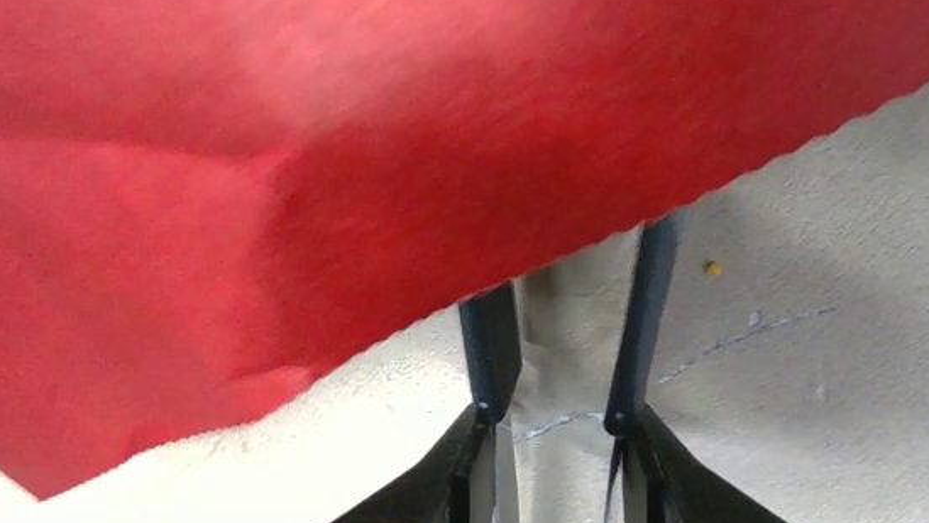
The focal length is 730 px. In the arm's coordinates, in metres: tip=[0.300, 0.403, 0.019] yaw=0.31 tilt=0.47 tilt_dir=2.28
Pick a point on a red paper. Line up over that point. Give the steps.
Red paper: pixel (217, 137)
Spot straight below the gripper: (564, 403)
Error right in the image ≈ -0.055 m
Error up in the image ≈ 0.057 m
Image right, in the arm's axes = (cos(yaw), sin(yaw)) = (cos(0.31), sin(0.31)) = (0.952, 0.305)
Image up, in the arm's axes = (-sin(yaw), cos(yaw)) = (-0.305, 0.952)
Move = error right × image right + error up × image up = -0.055 × (0.952, 0.305) + 0.057 × (-0.305, 0.952) = (-0.070, 0.037) m
New position = tip + move = (0.300, 0.403) + (-0.070, 0.037) = (0.230, 0.440) m
Length of the move = √((-0.070)² + 0.037²) = 0.079 m
Lined up to begin with (within 0.02 m)? 0.079 ≥ 0.02, so no
